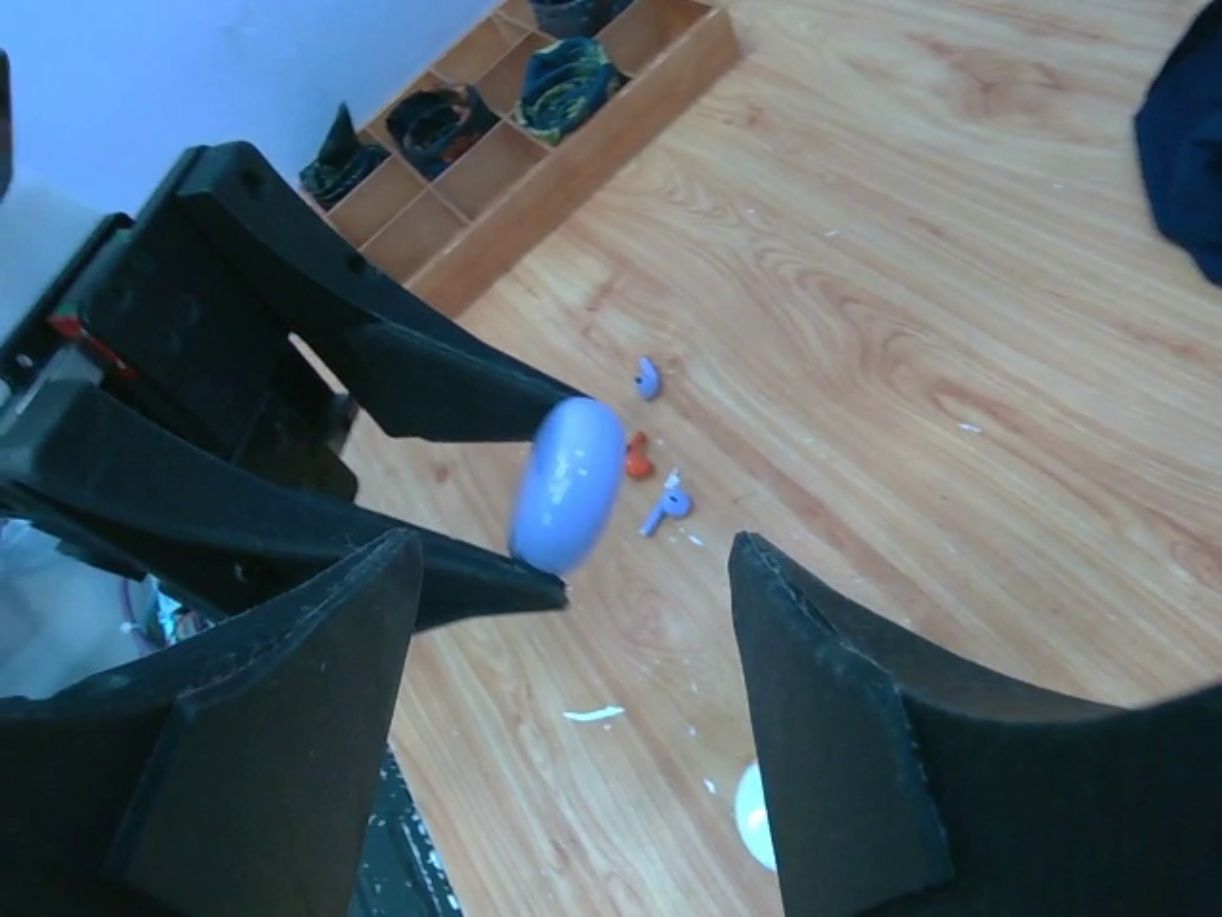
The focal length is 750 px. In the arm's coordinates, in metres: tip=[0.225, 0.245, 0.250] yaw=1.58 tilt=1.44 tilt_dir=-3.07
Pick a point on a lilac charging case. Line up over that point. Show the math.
Lilac charging case: pixel (575, 467)
Spot straight below the gripper: (800, 756)
Offset right in the image ≈ -0.009 m
Offset up in the image ≈ 0.031 m
Image right, in the arm's axes = (cos(yaw), sin(yaw)) = (cos(1.58), sin(1.58)) = (-0.009, 1.000)
Image up, in the arm's axes = (-sin(yaw), cos(yaw)) = (-1.000, -0.009)
Move = offset right * image right + offset up * image up = -0.009 * (-0.009, 1.000) + 0.031 * (-1.000, -0.009) = (-0.031, -0.009) m
Target = tip + move = (0.225, 0.245) + (-0.031, -0.009) = (0.194, 0.236) m
Distance to move = sqrt((-0.031)^2 + (-0.009)^2) = 0.032 m
Already lined up (within 0.02 m)? 0.032 >= 0.02, so no
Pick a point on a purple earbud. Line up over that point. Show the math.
Purple earbud: pixel (676, 501)
Spot straight below the gripper: (800, 756)
Offset right in the image ≈ -0.049 m
Offset up in the image ≈ 0.135 m
Image right, in the arm's axes = (cos(yaw), sin(yaw)) = (cos(1.58), sin(1.58)) = (-0.009, 1.000)
Image up, in the arm's axes = (-sin(yaw), cos(yaw)) = (-1.000, -0.009)
Move = offset right * image right + offset up * image up = -0.049 * (-0.009, 1.000) + 0.135 * (-1.000, -0.009) = (-0.135, -0.050) m
Target = tip + move = (0.225, 0.245) + (-0.135, -0.050) = (0.090, 0.195) m
Distance to move = sqrt((-0.135)^2 + (-0.050)^2) = 0.144 m
Already lined up (within 0.02 m)? 0.144 >= 0.02, so no
